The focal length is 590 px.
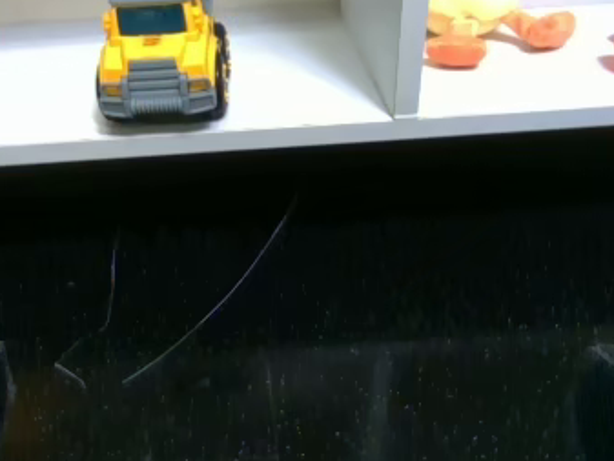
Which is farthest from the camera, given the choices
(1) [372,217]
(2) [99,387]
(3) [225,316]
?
(1) [372,217]

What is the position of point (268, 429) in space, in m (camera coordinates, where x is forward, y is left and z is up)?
(0.258, 0.017, -0.085)

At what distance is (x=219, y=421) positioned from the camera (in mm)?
261

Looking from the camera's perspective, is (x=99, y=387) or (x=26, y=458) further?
(x=99, y=387)

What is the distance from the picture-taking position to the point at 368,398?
0.894 ft

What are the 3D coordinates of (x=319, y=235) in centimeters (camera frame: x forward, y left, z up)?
(36.9, -0.7, -0.3)

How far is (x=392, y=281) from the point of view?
334 mm

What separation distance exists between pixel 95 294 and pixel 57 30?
21.5cm

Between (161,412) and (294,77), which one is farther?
(294,77)

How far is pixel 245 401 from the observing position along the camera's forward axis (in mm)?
269

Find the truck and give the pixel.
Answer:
(163, 35)

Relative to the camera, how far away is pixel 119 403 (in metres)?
0.27

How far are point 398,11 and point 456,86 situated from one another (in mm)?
70

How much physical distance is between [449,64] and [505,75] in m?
0.03

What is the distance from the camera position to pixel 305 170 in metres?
0.43

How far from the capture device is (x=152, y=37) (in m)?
0.27

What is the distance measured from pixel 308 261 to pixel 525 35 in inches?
7.35

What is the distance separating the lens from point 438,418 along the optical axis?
264 millimetres
